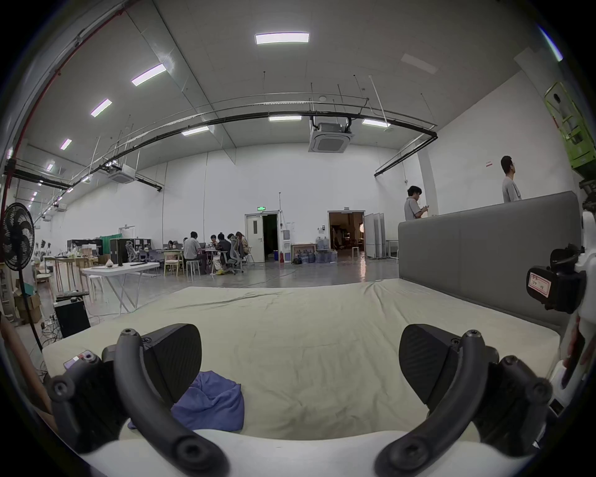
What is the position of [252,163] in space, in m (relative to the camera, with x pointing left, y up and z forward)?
(2.053, 3.402, 7.352)

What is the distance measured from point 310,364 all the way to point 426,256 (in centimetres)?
109.2

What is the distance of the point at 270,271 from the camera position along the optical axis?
533.8 cm

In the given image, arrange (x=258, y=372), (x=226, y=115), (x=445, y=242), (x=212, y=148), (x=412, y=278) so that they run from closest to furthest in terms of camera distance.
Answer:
(x=258, y=372) → (x=445, y=242) → (x=412, y=278) → (x=226, y=115) → (x=212, y=148)

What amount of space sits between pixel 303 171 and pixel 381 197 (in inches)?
150.17

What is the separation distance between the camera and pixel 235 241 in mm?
4851

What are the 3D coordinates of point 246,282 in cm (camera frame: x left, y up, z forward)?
(121.1, -99.4, 390.2)

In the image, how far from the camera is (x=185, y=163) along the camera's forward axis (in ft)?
23.536

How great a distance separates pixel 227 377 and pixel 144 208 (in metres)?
10.619

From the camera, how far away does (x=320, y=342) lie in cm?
59.3

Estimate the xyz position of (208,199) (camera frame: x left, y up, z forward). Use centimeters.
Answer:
(408.9, 178.5, 723.1)

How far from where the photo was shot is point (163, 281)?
359.6cm

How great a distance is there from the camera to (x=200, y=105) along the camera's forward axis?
3.679 m

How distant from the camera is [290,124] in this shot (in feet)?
19.762

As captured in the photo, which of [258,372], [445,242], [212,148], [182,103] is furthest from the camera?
[212,148]

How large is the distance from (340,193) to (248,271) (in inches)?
199.62

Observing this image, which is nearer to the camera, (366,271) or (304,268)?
(366,271)

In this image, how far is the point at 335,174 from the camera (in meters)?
7.522

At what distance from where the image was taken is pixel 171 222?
7102 mm

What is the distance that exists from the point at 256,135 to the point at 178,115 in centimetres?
336.5

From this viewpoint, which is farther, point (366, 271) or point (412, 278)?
point (366, 271)

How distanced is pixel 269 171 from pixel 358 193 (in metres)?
4.099

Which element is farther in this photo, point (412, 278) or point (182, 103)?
point (182, 103)
